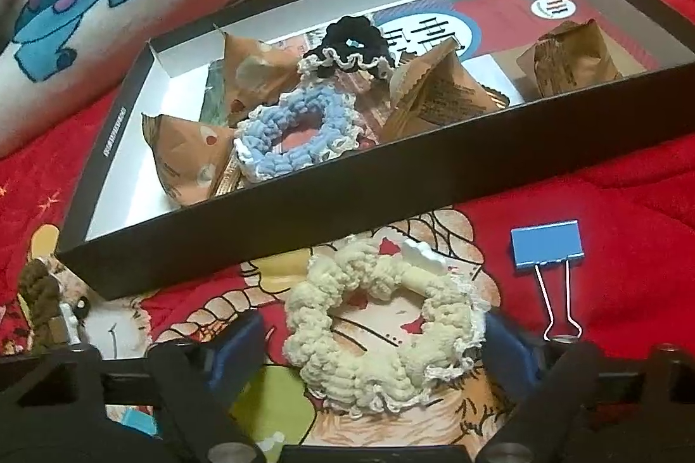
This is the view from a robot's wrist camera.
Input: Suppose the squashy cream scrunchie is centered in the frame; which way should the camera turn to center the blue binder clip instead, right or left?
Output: right
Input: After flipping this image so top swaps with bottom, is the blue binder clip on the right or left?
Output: right
